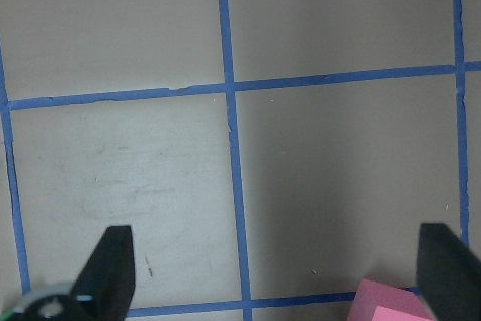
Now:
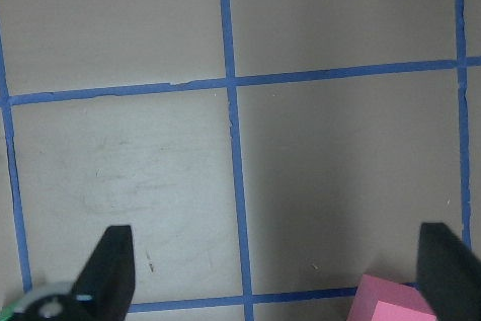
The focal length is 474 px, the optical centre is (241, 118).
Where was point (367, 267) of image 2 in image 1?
[365, 272]
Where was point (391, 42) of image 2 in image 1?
[389, 47]
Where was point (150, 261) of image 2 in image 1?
[149, 266]
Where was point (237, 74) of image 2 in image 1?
[236, 79]
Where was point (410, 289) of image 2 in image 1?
[409, 293]
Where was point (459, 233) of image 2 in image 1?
[458, 235]
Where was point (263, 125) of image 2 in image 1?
[262, 130]
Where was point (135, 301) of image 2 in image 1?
[133, 305]
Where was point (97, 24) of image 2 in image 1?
[96, 30]
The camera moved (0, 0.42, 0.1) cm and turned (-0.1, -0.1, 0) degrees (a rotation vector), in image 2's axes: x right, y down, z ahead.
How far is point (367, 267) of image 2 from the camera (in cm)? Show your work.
Same point in image 1: (365, 272)
Lens distortion: small
Without the rotation = (365, 272) rotated by (0.1, 0.1, 0) degrees = (366, 271)
Parallax in y = 271 - 267 = 4 px, too small to triangulate
Depth: about 50.8 cm
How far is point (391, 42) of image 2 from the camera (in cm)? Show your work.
Same point in image 1: (389, 47)
Lens distortion: small
Without the rotation = (389, 47) rotated by (0.1, 0.1, 0) degrees = (390, 46)
Parallax in y = 46 - 42 = 4 px, too small to triangulate
Depth: about 48.4 cm
